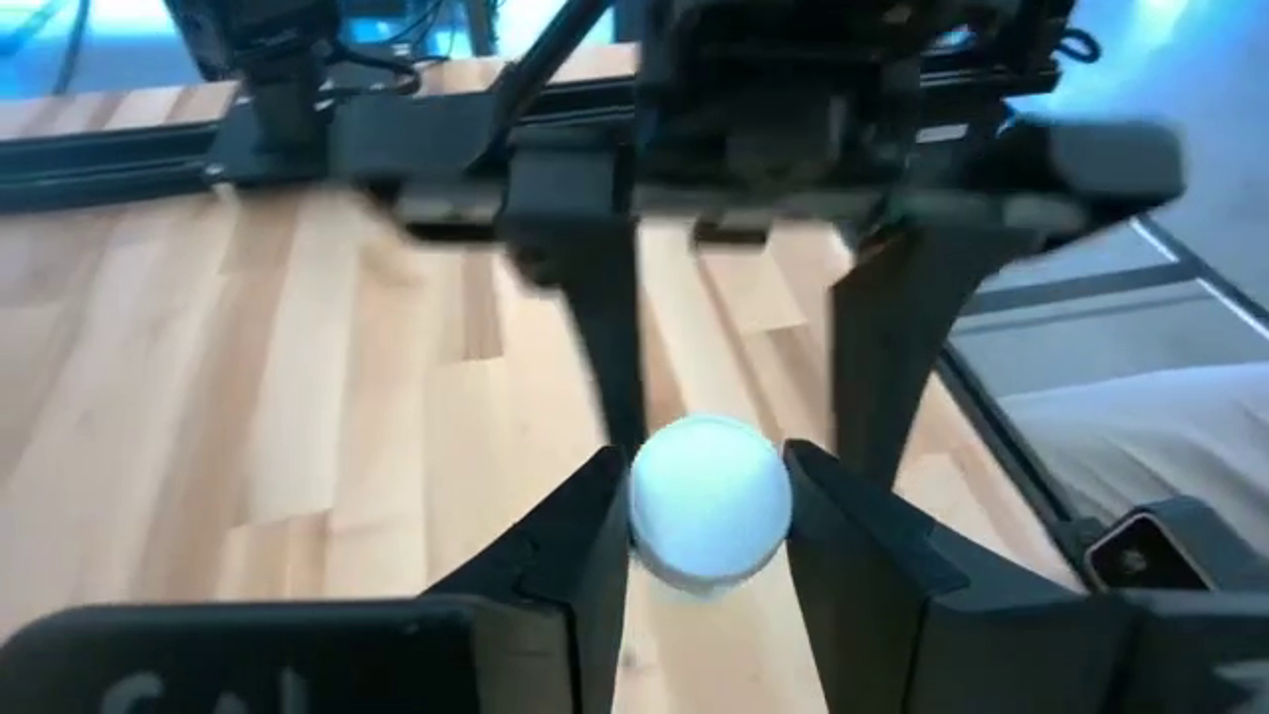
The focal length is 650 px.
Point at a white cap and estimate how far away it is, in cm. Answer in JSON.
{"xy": [710, 488], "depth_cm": 9.6}
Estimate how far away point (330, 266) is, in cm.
41.8
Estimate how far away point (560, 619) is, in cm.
5.7
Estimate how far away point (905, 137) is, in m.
0.148
